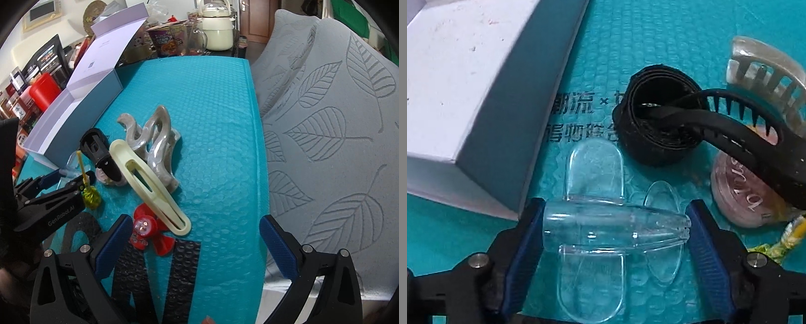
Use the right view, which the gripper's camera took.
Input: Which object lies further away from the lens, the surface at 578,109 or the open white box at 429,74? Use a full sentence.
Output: Of the surface at 578,109 and the open white box at 429,74, the more distant from the viewpoint is the open white box at 429,74.
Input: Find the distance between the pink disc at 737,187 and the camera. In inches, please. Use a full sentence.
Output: The pink disc at 737,187 has a depth from the camera of 4.6 inches.
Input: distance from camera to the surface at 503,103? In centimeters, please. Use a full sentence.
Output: In camera coordinates, the surface at 503,103 has a depth of 11.0 centimeters.
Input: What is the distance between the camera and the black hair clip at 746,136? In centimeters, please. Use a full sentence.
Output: In camera coordinates, the black hair clip at 746,136 has a depth of 9.5 centimeters.
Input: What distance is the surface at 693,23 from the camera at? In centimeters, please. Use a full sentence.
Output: Seen from the camera, the surface at 693,23 lies at a depth of 18.3 centimeters.
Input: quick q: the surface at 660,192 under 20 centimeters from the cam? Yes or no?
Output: Yes
